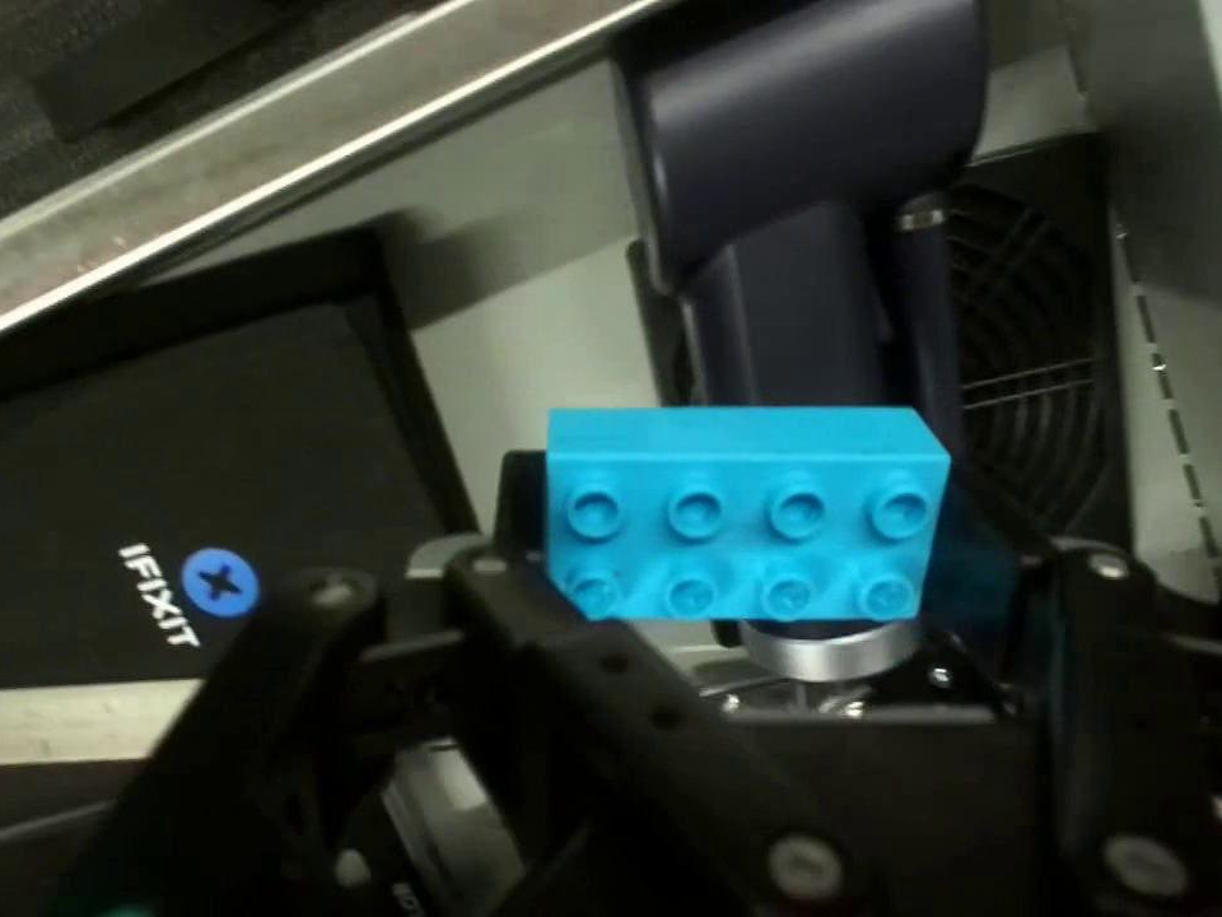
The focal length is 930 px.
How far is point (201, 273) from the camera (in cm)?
24.3
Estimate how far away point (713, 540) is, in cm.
14.9
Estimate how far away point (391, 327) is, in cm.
24.8
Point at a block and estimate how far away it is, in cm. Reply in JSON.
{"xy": [738, 513], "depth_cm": 14.8}
